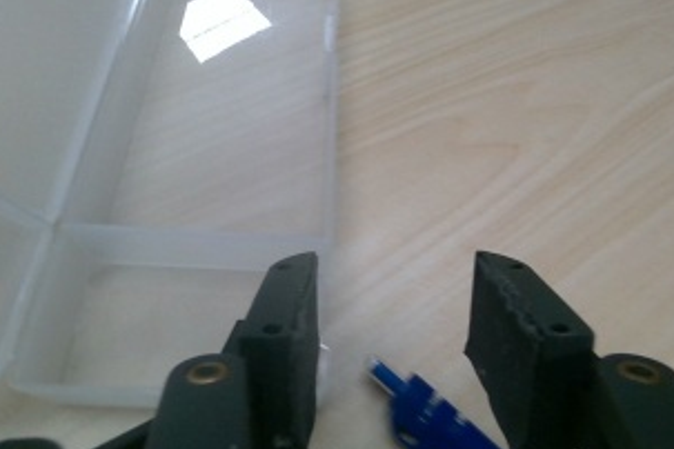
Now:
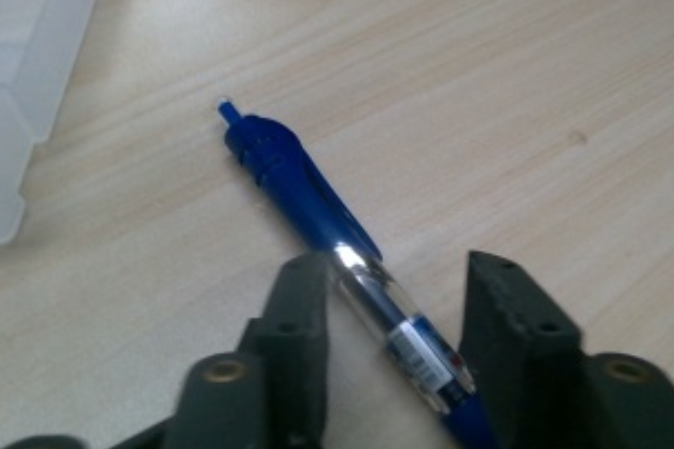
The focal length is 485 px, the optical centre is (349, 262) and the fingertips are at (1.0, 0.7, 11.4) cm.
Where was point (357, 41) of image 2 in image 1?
[553, 186]
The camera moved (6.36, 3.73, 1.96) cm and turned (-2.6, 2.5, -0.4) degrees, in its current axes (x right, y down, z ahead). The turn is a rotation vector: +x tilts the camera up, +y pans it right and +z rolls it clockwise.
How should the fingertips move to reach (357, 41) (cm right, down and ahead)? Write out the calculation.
Match in image 1: (553, 186)
Lens distortion: small
Without the rotation = (553, 186) rotated by (2.6, -2.5, 0.4) degrees = (531, 166)
Shift in x = 531 − 357 = 174 px
Pixels from centre = 531 − 349 = 182 px
Depth = (focal length × move right − pixels from centre × move ahead) ÷ shift = (485 × 6.36 − 182 × 1.96) ÷ 174 = (3084.6 − 356.72) ÷ 174 = 2727.88 ÷ 174 = 15.7 cm
Right of the camera = (x − centre x) × depth ÷ focal length = (357 − 349) × 15.7 ÷ 485 = 0.3 cm
Down from the camera = (y − centre y) × depth ÷ focal length = (41 − 262) × 15.7 ÷ 485 = -7.2 cm
From the fingertips = (right, down, depth) − fingertips = (0.3, -7.2, 15.7) − (1.0, 0.7, 11.4) = (-0.7, -7.9, 4.3) cm
Between the fingers? no
